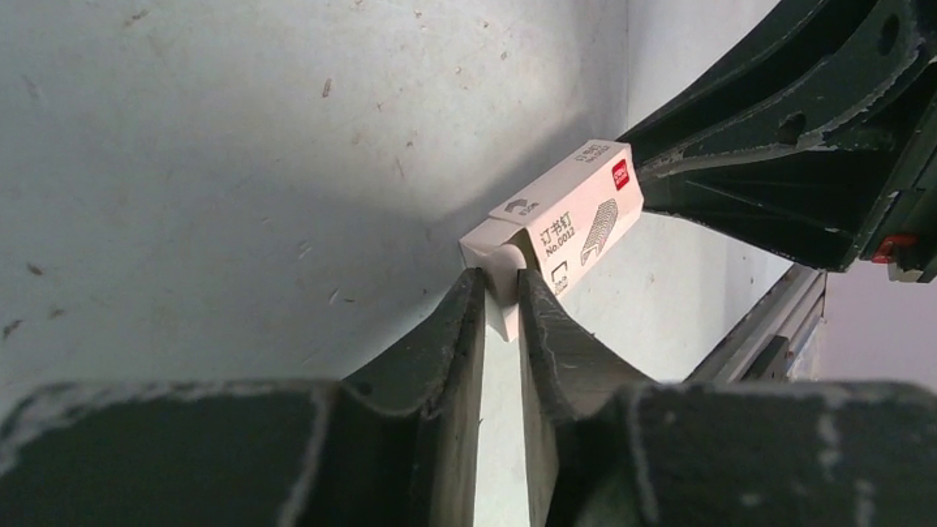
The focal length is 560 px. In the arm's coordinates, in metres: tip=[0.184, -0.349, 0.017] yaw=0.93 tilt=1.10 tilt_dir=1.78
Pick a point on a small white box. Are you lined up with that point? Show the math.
Small white box: at (558, 223)
Where the gripper would land if it went straight down: (468, 276)
Error right in the image: about 0.018 m
Error up in the image: about 0.014 m
Image right, in the arm's axes = (cos(yaw), sin(yaw)) = (cos(0.93), sin(0.93)) = (0.598, 0.802)
Image up, in the arm's axes = (-sin(yaw), cos(yaw)) = (-0.802, 0.598)
Move = error right * image right + error up * image up = 0.018 * (0.598, 0.802) + 0.014 * (-0.802, 0.598) = (0.000, 0.023) m
Target = tip + move = (0.184, -0.349) + (0.000, 0.023) = (0.184, -0.326) m
Distance to move = sqrt(0.000^2 + 0.023^2) = 0.023 m
Lined up (within 0.02 m)? 0.023 >= 0.02, so no
